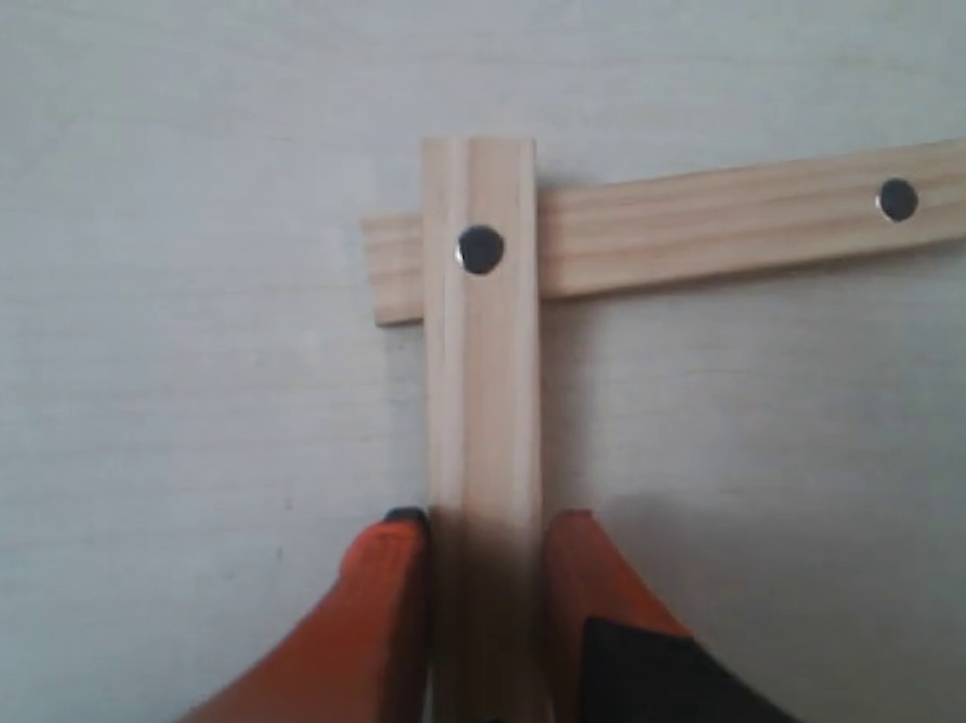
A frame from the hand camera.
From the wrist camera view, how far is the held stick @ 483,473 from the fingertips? 0.019 m
